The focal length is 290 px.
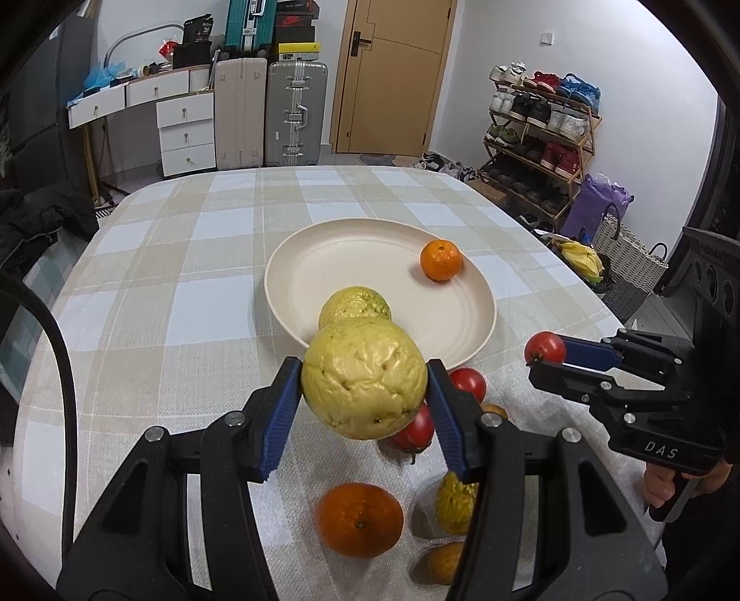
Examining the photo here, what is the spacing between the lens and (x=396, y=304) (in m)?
0.29

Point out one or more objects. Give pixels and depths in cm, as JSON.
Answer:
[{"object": "bumpy yellow fruit", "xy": [363, 379], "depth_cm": 8.9}, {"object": "tablecloth", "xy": [139, 296], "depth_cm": 24.5}, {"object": "plate", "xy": [370, 259], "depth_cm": 34.3}]

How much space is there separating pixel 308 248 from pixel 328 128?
2.60 metres

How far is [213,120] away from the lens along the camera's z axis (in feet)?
4.98

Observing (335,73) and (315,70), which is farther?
(335,73)

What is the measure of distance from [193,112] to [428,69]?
2280 millimetres

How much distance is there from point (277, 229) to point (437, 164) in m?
2.53

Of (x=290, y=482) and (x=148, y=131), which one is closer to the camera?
(x=290, y=482)

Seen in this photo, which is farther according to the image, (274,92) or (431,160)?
(431,160)

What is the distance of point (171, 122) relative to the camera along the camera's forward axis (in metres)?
1.38

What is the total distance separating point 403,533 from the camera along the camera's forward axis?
0.13 meters

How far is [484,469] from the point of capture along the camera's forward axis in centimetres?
5.6

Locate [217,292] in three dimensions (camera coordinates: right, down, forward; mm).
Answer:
(-152, 3, 271)

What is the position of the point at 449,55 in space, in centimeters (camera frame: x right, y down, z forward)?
(91.7, -247.6, 213.2)

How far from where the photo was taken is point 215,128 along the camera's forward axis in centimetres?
156.5

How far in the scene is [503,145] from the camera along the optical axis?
1.71m

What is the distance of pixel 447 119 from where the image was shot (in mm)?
2584

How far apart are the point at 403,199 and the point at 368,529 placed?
51.1 cm
